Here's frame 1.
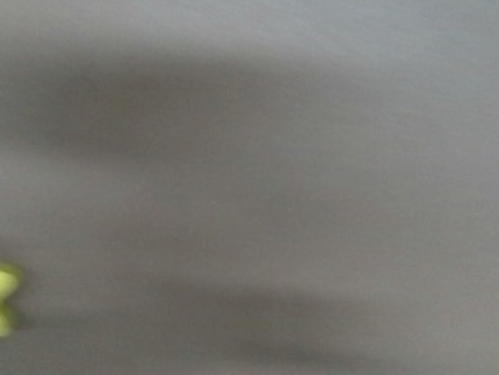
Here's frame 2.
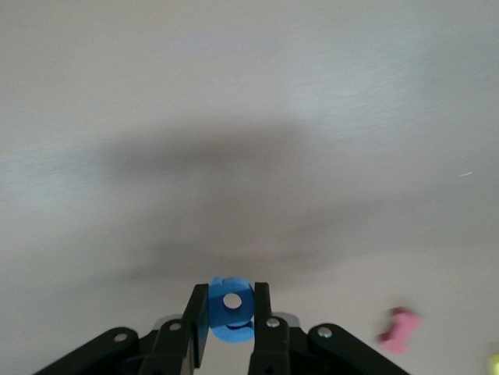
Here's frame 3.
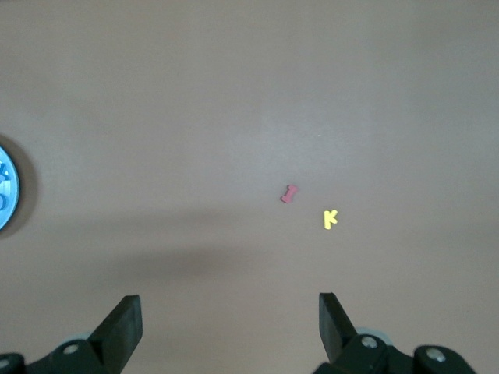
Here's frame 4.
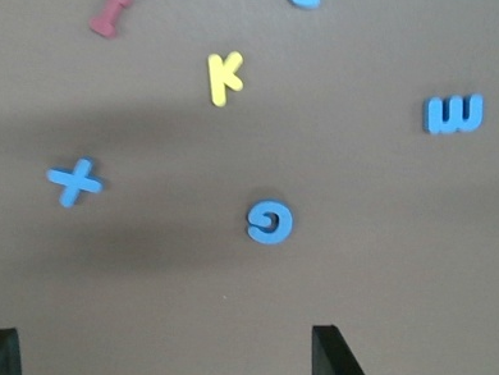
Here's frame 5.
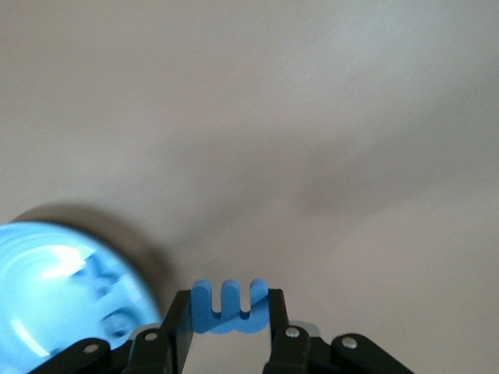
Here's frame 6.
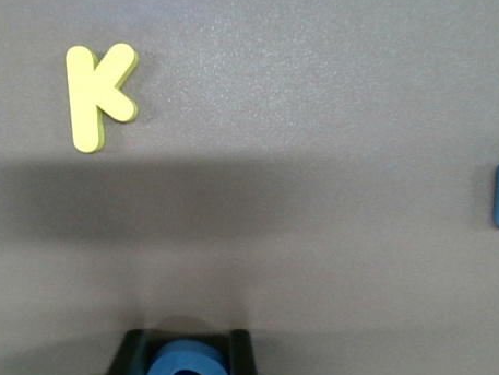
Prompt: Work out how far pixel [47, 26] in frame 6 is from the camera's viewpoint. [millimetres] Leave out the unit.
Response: 133

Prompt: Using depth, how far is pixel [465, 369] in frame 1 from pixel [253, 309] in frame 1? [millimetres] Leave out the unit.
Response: 79

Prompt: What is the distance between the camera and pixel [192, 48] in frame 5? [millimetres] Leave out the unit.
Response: 223

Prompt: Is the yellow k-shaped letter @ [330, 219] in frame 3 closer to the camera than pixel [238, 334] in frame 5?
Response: no

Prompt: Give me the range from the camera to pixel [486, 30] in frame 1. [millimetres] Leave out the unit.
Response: 201

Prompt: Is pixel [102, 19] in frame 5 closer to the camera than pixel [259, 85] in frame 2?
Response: no

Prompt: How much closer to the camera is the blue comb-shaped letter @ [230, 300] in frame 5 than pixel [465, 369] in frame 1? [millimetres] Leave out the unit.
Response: 83

